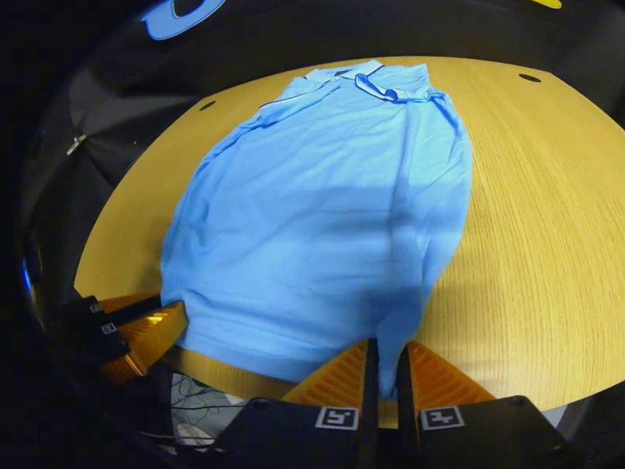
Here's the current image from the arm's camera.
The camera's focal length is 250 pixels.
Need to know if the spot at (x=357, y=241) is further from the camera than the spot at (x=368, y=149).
No
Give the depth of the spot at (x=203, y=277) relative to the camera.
Approximately 8.3 in
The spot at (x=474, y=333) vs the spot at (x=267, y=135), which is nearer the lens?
The spot at (x=474, y=333)
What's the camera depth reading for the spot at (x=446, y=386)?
Approximately 3.0 in
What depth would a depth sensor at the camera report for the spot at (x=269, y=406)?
Approximately 2.8 in
